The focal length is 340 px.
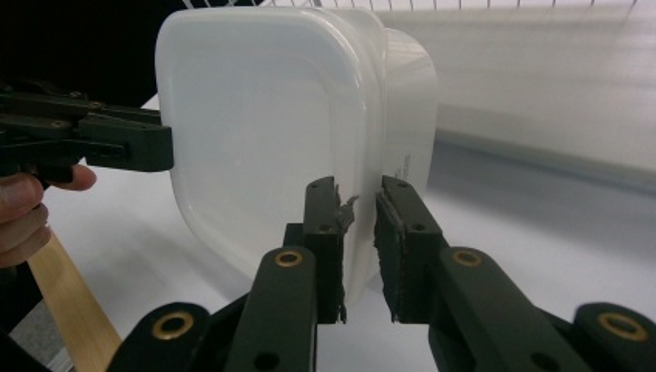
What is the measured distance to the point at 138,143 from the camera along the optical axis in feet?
0.514

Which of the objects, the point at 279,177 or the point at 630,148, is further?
the point at 630,148

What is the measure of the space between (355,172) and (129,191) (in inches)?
13.04

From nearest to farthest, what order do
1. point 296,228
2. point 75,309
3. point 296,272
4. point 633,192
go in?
point 296,272, point 296,228, point 633,192, point 75,309

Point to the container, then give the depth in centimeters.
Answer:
(256, 130), 15.0 centimeters

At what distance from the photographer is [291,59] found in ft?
0.375

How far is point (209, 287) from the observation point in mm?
242

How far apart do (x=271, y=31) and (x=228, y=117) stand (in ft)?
0.188

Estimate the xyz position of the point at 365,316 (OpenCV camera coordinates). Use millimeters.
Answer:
(22, 75, 192)

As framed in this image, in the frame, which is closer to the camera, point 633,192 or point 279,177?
point 279,177

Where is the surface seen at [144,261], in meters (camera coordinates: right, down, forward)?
(-0.153, 0.063, 0.281)

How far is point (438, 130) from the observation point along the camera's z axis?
237 millimetres

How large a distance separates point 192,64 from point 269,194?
0.073 m

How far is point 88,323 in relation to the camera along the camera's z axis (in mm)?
283

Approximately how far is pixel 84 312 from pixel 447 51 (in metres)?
0.386

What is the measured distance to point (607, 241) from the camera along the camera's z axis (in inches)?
6.74

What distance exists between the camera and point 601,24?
242mm

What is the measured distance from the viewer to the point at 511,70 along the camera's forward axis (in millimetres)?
245
